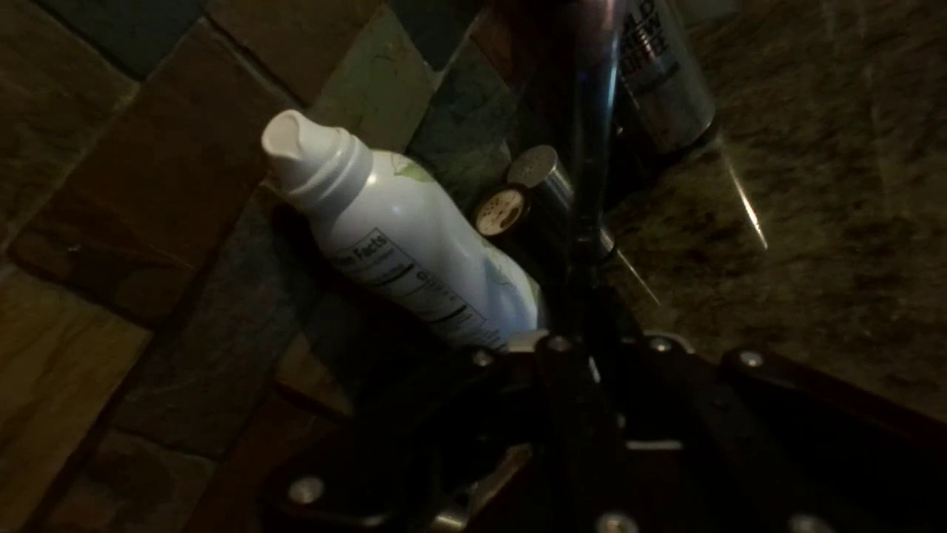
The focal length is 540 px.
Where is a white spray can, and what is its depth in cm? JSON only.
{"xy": [436, 252], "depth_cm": 20.9}
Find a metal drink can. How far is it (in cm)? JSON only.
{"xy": [666, 89], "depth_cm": 31.5}
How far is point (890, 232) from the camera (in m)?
0.253
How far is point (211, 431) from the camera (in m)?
0.206
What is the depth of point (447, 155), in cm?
28.2
